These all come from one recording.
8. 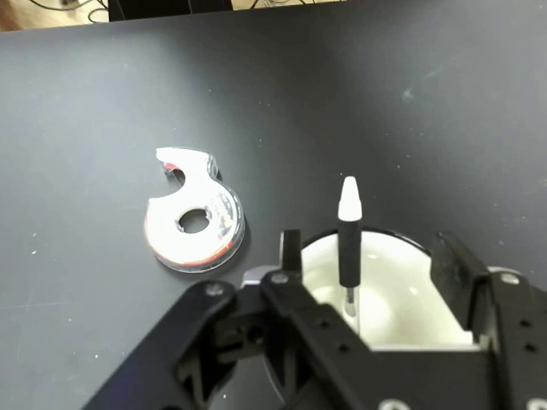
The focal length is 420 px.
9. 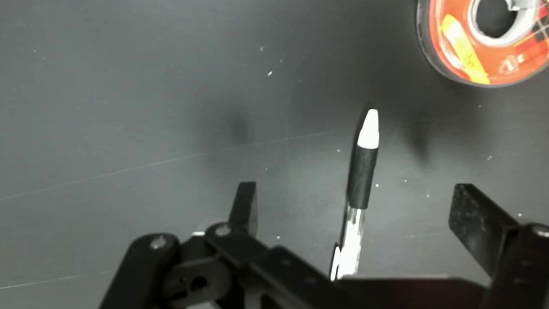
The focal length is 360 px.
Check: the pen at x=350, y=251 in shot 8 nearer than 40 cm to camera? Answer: yes
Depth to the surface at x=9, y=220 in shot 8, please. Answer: About 29.7 cm from the camera.
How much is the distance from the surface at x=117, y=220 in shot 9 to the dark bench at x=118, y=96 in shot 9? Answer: roughly 7.5 cm
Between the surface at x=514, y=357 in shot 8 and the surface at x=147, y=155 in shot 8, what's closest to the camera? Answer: Closer: the surface at x=514, y=357 in shot 8
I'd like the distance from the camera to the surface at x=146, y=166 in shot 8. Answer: Maybe 31.7 cm.
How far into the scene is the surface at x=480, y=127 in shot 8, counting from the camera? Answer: The surface at x=480, y=127 in shot 8 sits about 33.4 cm away.
